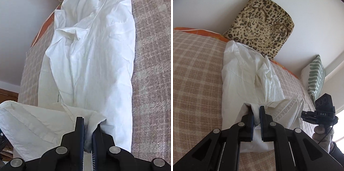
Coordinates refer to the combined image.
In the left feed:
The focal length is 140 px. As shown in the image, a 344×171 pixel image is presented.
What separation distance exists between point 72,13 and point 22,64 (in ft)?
3.27

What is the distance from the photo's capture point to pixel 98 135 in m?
0.10

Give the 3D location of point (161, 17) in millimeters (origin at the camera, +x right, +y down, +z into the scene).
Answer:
(91, -81, 141)

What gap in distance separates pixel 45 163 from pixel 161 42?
154 millimetres

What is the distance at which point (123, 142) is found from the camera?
0.12 m

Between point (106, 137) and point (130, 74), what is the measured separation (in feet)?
0.27

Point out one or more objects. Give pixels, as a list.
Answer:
- lifted hem band (27, 122)

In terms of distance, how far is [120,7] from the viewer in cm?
16.6

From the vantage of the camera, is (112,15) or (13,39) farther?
(13,39)

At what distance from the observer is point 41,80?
304 millimetres

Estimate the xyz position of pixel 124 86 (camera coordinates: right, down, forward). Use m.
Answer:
(0.039, 0.001, 0.140)

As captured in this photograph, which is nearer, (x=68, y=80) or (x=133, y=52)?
(x=133, y=52)

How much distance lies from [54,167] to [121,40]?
14.4 centimetres

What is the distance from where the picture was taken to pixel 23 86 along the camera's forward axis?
588mm

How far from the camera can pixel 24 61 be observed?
43.46 inches

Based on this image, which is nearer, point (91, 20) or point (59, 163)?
point (59, 163)

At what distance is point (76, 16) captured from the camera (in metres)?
0.29

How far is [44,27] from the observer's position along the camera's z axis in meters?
0.56
